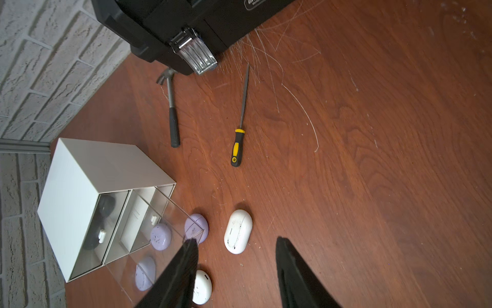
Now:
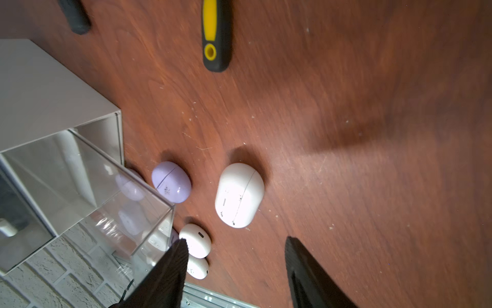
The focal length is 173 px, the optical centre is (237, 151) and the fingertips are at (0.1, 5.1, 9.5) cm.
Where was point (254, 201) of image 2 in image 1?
[247, 230]
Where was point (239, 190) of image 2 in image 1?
[240, 221]
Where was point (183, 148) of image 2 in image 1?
[209, 205]
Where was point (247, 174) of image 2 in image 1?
[244, 214]
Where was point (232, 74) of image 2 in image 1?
[241, 168]
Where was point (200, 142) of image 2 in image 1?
[220, 200]
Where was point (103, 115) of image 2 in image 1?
[168, 183]
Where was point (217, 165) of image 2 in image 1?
[227, 214]
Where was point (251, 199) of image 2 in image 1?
[245, 227]
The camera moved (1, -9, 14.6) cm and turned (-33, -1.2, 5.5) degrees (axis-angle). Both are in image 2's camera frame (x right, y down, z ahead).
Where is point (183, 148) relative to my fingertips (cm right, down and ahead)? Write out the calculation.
Match in image 1: (209, 205)
Lens distortion: small, but non-square pixels can throw off triangulation
Depth ≈ 17.9 cm
Right of the camera = (x − centre x) × depth ÷ focal length = (183 − 237) × 17.9 ÷ 173 = -5.6 cm
Down from the camera = (y − centre y) × depth ÷ focal length = (148 − 151) × 17.9 ÷ 173 = -0.3 cm
Offset = (right, down, depth) − fingertips = (-5.6, -0.3, 17.9) − (0.1, 5.1, 9.5) = (-5.7, -5.4, 8.4) cm
Would the fingertips close on that exact spot? no
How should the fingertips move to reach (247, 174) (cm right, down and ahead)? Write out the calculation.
Match in image 1: (244, 214)
Lens distortion: small, but non-square pixels can throw off triangulation
Depth ≈ 13.4 cm
Right of the camera = (x − centre x) × depth ÷ focal length = (247 − 237) × 13.4 ÷ 173 = 0.8 cm
Down from the camera = (y − centre y) × depth ÷ focal length = (174 − 151) × 13.4 ÷ 173 = 1.8 cm
Offset = (right, down, depth) − fingertips = (0.8, 1.8, 13.4) − (0.1, 5.1, 9.5) = (0.7, -3.3, 3.9) cm
Would the fingertips close on that exact spot? no
